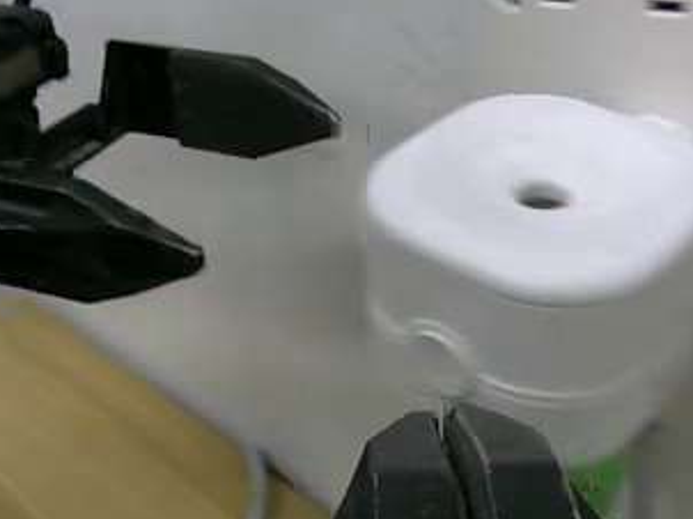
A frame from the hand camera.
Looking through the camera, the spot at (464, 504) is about 73 mm away.
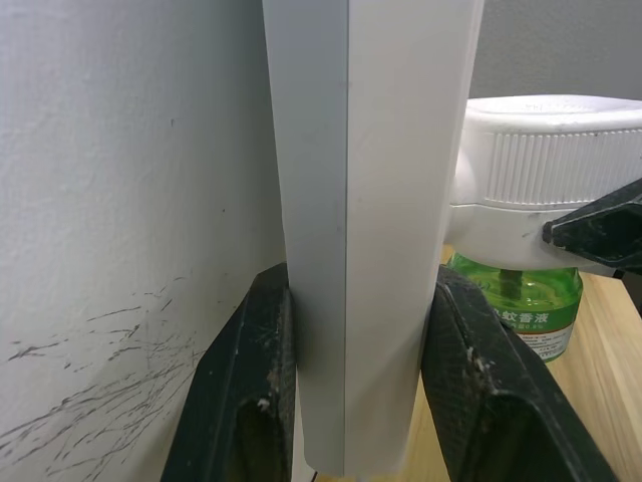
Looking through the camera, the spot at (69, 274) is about 68 mm away.
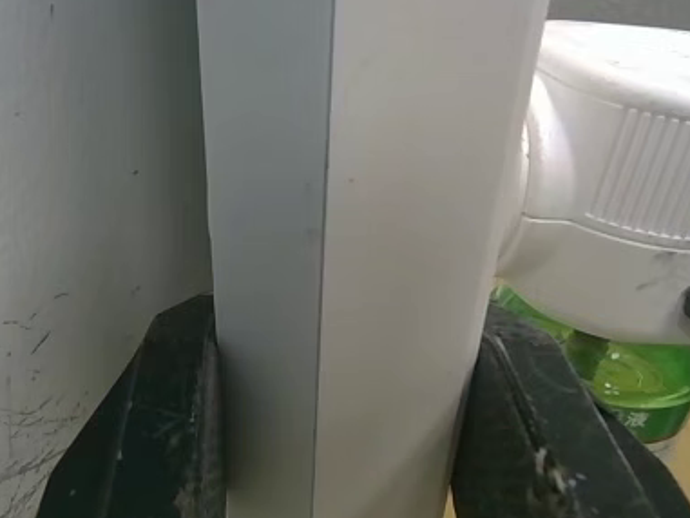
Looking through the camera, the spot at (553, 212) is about 99 mm away.
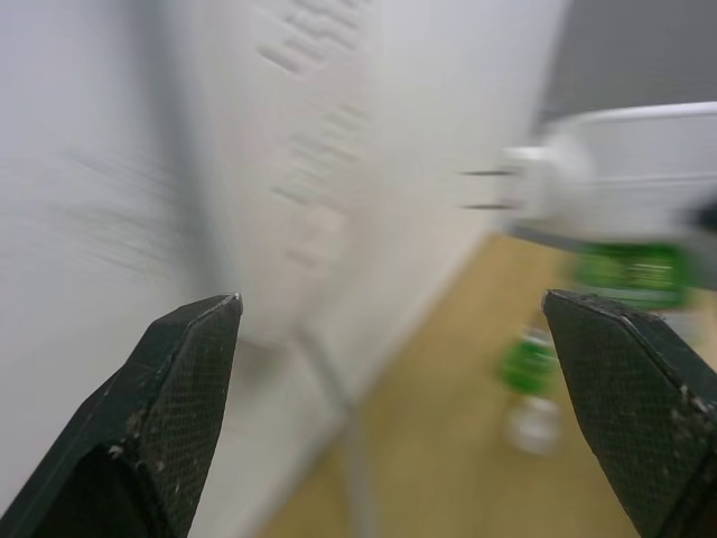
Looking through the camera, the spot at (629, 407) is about 68 mm away.
